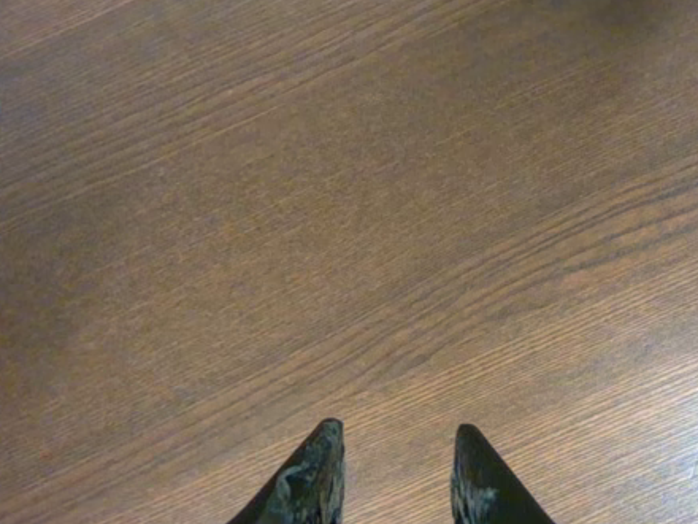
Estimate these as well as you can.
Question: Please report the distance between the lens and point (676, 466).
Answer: about 24.9 centimetres

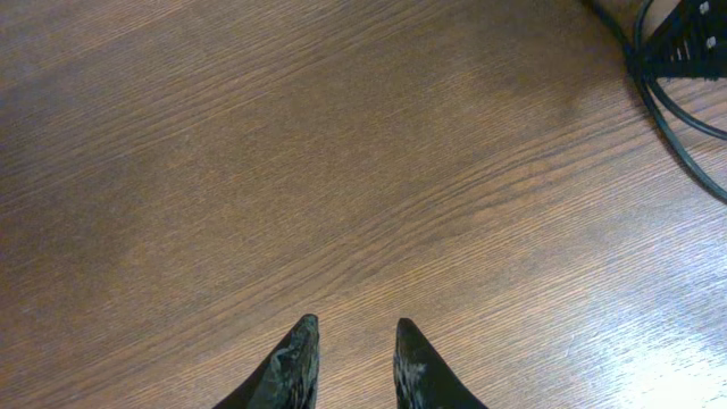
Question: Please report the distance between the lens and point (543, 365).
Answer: about 26.7 centimetres

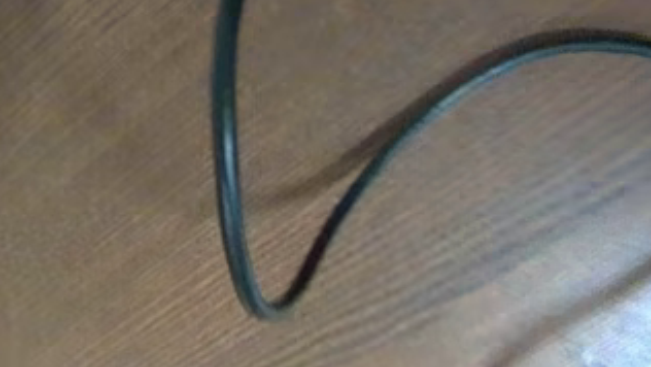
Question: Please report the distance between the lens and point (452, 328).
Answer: about 27.5 centimetres

